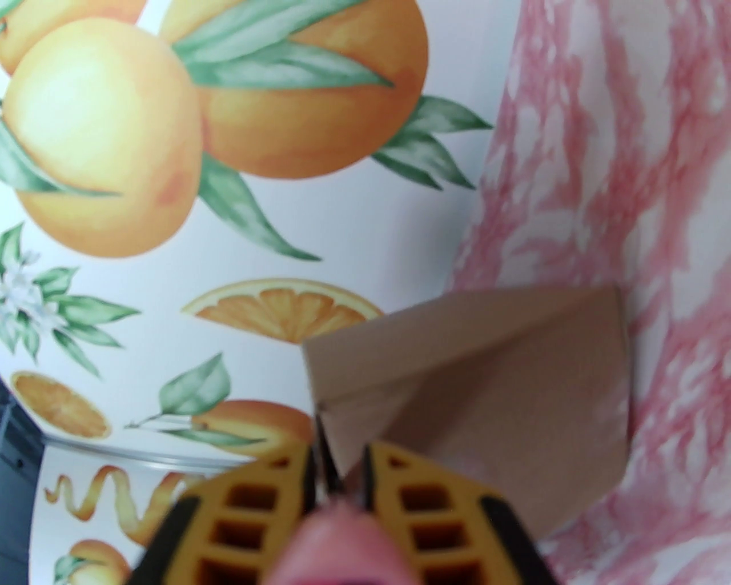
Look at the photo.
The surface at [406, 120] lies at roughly 37.3 cm from the camera.
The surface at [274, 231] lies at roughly 44.3 cm from the camera.
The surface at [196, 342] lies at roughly 55.4 cm from the camera.
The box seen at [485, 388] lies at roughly 14.9 cm from the camera.
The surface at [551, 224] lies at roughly 27.5 cm from the camera.
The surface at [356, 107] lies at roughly 35.9 cm from the camera.
